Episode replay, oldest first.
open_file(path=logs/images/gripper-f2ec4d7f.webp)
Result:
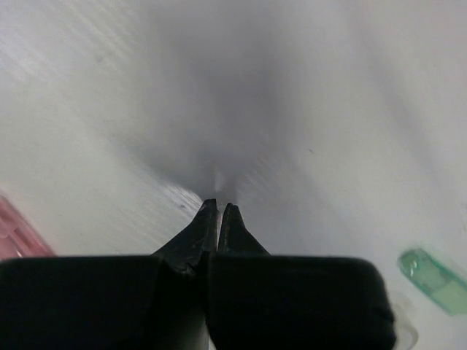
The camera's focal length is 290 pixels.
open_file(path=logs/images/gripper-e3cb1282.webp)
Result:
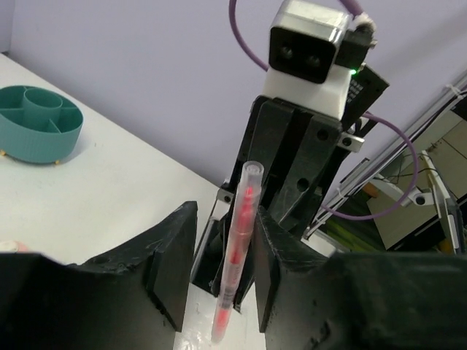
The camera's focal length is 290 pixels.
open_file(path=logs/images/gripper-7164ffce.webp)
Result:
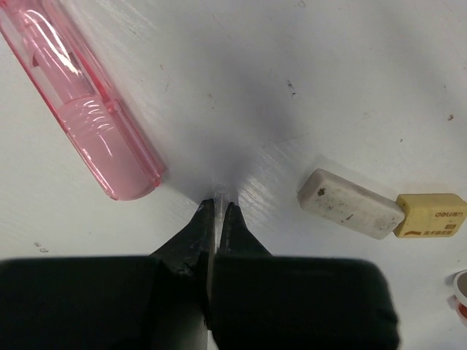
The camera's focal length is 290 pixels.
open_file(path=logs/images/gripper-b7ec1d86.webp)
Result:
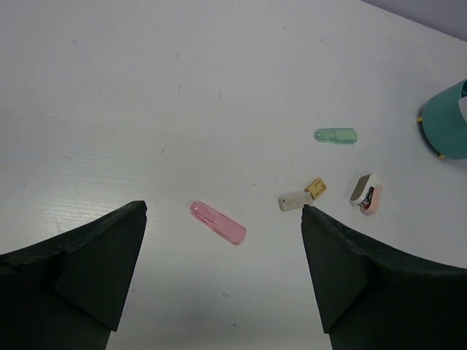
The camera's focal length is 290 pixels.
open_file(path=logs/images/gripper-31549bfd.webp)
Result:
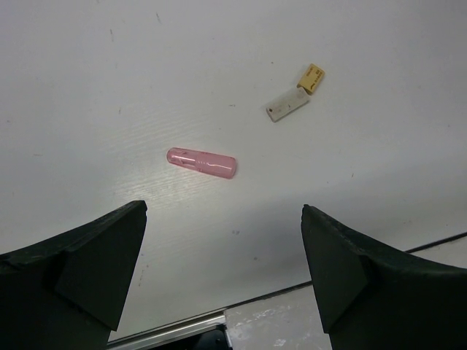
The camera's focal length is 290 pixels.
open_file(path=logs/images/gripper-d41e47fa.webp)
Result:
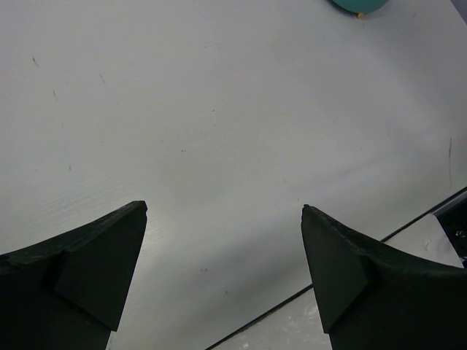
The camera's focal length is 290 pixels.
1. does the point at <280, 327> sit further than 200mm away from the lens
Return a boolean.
True
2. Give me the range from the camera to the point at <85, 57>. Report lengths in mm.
Around 396mm.
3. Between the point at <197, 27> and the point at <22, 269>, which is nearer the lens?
Looks like the point at <22, 269>.
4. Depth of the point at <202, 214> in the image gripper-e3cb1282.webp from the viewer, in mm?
About 725mm from the camera.
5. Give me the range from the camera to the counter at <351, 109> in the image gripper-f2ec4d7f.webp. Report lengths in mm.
About 137mm.
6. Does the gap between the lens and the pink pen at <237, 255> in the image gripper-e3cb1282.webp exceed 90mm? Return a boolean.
True
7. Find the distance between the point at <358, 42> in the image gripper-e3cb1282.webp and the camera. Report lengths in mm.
Its depth is about 162mm.
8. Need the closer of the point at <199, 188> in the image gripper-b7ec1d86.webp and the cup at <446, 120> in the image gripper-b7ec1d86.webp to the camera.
I'd say the point at <199, 188> in the image gripper-b7ec1d86.webp.
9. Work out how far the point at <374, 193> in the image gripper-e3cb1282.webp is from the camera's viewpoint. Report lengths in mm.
Roughly 3749mm.
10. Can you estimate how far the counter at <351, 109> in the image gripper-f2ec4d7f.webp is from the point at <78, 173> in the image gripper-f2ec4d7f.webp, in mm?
About 135mm.
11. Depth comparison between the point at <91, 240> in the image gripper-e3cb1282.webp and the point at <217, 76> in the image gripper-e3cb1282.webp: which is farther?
The point at <217, 76> in the image gripper-e3cb1282.webp, I'd say.
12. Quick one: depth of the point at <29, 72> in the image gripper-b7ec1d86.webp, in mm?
360mm from the camera.
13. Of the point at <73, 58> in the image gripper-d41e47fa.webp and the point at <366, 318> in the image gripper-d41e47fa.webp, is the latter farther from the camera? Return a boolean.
False
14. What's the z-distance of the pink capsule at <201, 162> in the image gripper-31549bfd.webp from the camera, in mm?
351mm.
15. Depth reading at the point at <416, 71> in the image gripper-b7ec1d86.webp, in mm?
641mm or so.
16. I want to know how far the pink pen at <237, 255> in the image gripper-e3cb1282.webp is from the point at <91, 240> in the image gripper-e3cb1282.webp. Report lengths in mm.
Somewhere around 451mm.
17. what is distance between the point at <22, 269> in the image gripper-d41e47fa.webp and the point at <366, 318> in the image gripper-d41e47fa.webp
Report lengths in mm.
Roughly 86mm.
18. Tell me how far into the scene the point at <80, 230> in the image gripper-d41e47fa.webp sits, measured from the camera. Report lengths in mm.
Maybe 101mm.
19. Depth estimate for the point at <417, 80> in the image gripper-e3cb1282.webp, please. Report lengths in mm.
The camera is 642mm from the point at <417, 80> in the image gripper-e3cb1282.webp.
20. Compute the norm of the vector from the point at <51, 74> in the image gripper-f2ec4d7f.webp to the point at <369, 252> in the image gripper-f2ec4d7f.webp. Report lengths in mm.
My estimate is 202mm.
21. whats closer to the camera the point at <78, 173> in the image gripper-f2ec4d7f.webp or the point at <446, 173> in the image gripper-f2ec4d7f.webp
The nearer one is the point at <78, 173> in the image gripper-f2ec4d7f.webp.
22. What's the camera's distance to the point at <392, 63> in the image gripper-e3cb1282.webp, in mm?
The depth is 633mm.
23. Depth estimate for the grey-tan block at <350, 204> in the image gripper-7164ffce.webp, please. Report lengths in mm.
140mm, roughly.
